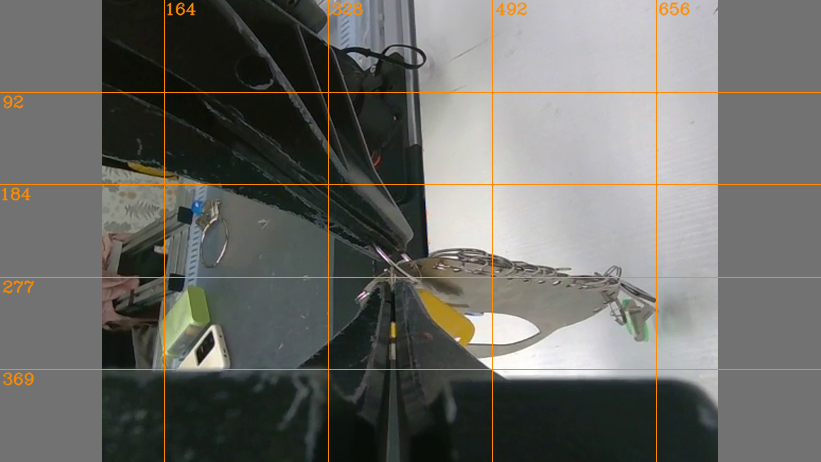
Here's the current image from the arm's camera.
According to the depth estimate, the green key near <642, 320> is 308 millimeters from the camera.
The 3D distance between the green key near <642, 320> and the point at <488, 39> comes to 317 millimeters.
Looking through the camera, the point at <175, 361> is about 710 millimeters away.
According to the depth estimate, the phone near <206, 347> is 651 millimeters from the camera.
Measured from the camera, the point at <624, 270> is 334 millimeters away.
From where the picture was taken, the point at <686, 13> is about 355 millimeters away.
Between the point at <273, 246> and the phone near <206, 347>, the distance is 184 millimeters.
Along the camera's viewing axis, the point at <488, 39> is 476 millimeters out.
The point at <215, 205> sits 758 millimeters from the camera.
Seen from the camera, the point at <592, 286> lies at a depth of 230 millimeters.
